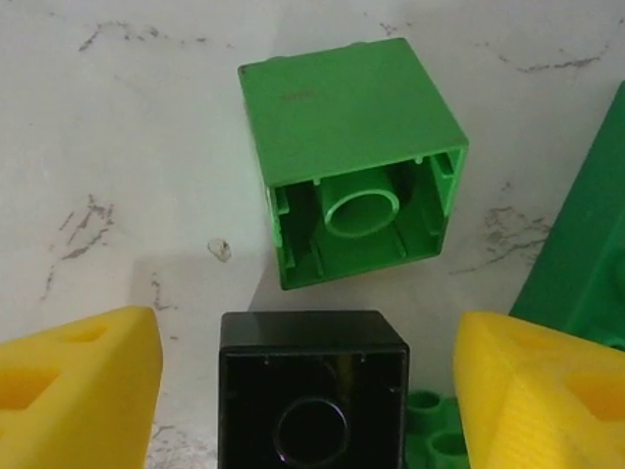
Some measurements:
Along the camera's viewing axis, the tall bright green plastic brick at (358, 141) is 84 millimetres out.
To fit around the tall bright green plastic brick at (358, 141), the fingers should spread 31 millimetres.
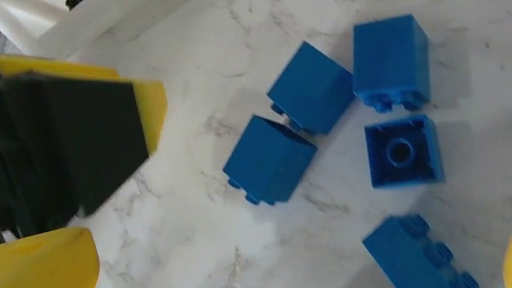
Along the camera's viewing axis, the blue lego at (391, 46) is 207 millimetres out.
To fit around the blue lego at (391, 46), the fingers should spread 39 millimetres.
